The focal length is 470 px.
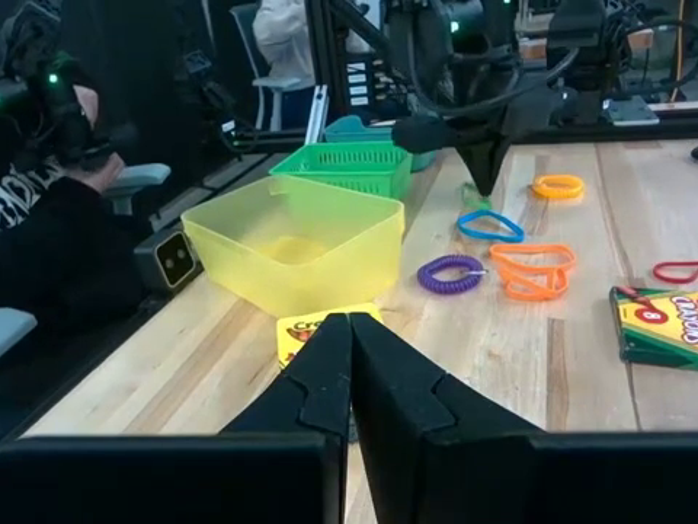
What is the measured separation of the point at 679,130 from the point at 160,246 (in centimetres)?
65.2

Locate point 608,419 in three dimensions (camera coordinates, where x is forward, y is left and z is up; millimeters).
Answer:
(269, -142, -87)

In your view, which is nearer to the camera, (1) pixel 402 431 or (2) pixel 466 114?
(1) pixel 402 431

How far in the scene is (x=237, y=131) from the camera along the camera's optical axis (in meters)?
0.89

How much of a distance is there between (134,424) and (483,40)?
1.383ft

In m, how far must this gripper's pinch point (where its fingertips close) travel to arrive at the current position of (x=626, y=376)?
0.25

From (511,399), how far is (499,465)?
26.6 cm

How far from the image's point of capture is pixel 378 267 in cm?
38.6

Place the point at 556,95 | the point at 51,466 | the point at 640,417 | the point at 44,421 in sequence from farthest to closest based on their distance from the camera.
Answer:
the point at 556,95 → the point at 44,421 → the point at 640,417 → the point at 51,466

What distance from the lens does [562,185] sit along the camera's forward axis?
0.55 m

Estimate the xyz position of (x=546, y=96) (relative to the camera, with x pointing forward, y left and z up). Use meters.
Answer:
(0.433, -0.174, 0.147)

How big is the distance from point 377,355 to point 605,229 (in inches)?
17.21

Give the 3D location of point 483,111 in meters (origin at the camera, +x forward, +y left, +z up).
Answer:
(0.445, -0.123, 0.139)

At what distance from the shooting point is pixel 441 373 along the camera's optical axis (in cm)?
7.6

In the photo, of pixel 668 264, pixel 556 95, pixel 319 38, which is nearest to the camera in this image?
pixel 668 264

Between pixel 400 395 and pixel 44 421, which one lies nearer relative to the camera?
pixel 400 395

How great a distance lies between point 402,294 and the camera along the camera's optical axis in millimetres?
397

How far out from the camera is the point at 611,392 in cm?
28.5

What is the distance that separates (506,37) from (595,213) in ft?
0.62

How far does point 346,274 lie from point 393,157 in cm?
27.5

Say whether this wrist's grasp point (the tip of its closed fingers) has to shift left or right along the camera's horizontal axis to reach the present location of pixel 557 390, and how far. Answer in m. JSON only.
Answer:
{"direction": "right", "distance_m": 0.122}

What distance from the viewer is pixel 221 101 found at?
849 millimetres

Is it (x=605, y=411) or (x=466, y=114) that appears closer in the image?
(x=605, y=411)

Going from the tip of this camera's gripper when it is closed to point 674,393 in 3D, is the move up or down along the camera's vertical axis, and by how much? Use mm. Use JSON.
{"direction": "down", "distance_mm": 56}

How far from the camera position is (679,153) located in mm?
588

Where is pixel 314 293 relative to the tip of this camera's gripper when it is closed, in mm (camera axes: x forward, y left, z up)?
(244, 28, -5)

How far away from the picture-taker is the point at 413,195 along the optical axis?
0.58 meters
